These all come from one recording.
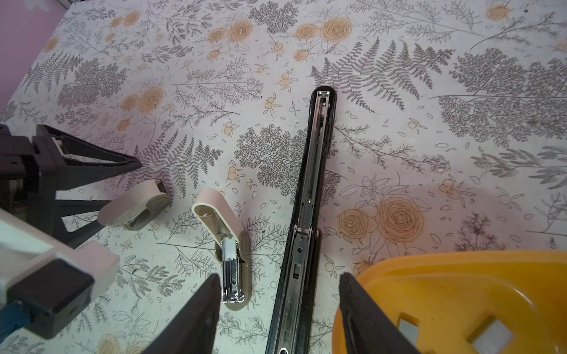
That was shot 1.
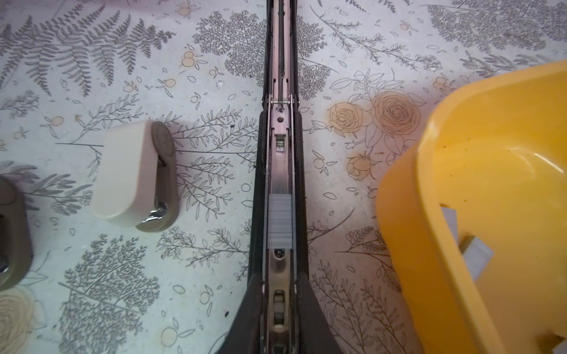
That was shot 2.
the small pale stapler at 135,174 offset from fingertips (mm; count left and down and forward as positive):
[74, -39, 31]
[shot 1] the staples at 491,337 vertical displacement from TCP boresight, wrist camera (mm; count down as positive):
73
